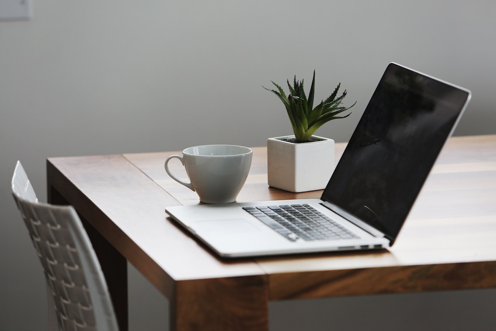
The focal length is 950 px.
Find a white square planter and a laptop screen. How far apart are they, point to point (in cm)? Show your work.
White square planter: at (299, 164), depth ≈ 142.4 cm
Laptop screen: at (394, 147), depth ≈ 125.1 cm
Difference across the image ≈ 11.7 cm
Depth difference = 142.4 − 125.1 = 17.3 cm
Distance = √(difference across the image² + depth difference²) = √(11.7² + 17.3²) = 20.9 cm
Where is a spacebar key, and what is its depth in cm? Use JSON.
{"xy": [277, 228], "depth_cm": 119.6}
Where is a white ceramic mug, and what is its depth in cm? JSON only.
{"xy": [215, 171], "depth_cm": 133.9}
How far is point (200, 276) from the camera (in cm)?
105.5
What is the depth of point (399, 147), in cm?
124.1
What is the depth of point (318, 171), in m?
1.443
